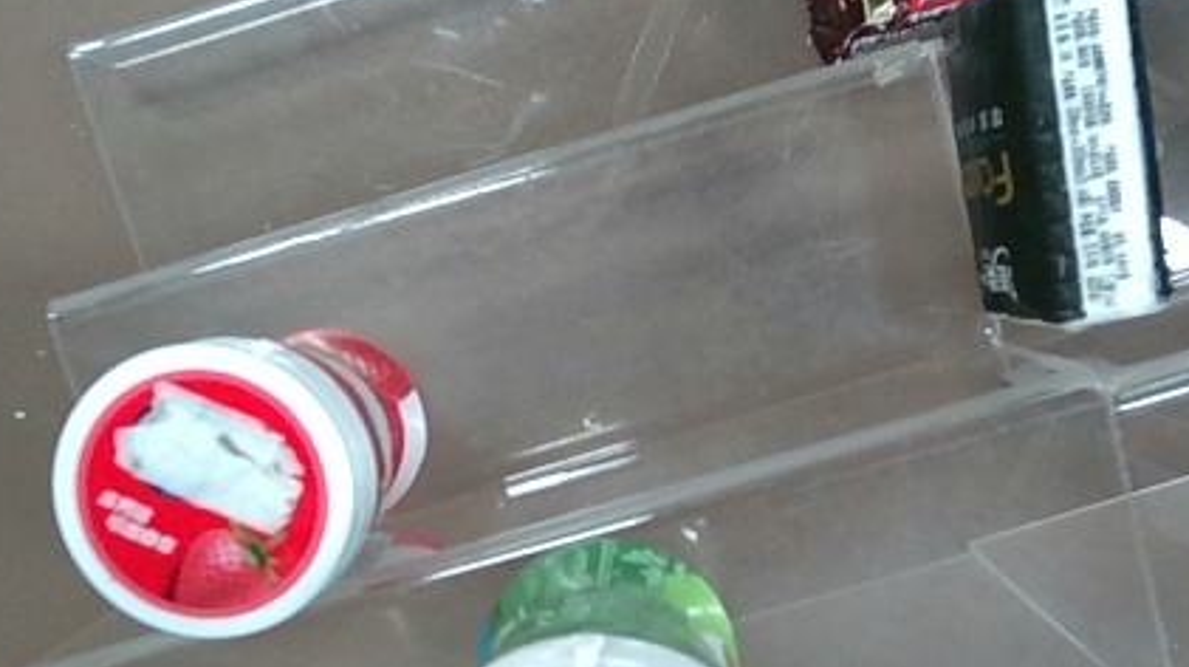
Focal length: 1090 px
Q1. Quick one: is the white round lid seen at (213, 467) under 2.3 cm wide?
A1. no

